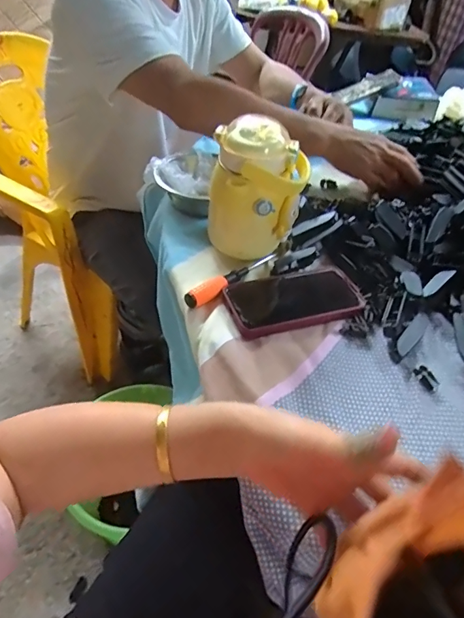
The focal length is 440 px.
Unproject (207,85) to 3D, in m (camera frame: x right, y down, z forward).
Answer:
(-0.040, -0.364, 0.709)

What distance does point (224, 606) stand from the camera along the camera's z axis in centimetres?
44.9

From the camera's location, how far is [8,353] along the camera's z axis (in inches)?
58.85

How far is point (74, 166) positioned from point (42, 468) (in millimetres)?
894

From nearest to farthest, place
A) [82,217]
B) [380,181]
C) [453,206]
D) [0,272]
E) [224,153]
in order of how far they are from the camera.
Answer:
[224,153]
[453,206]
[380,181]
[82,217]
[0,272]

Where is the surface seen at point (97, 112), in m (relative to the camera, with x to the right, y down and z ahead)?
(-0.276, -0.403, 0.893)

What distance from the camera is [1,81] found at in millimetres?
1210

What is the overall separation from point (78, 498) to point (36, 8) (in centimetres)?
253.4

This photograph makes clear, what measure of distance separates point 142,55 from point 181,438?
0.677 meters

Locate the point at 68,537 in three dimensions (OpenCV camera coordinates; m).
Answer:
(-0.396, 0.553, 1.055)

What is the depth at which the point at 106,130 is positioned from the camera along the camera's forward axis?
924 millimetres

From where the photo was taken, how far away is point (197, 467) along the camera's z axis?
306 mm

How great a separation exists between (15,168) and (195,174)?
3.011ft

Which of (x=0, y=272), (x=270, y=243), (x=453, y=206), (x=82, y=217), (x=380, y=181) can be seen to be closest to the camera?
(x=270, y=243)

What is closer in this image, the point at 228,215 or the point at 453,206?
the point at 228,215

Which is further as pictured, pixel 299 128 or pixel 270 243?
pixel 299 128

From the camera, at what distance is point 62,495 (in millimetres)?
327

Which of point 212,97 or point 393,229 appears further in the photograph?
point 212,97

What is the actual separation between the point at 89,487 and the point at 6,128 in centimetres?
122.6

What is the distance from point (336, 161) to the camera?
73.4cm

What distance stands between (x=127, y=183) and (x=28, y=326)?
2.605 ft

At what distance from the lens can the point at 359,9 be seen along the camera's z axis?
6.605 ft

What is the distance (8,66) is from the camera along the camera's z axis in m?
1.193
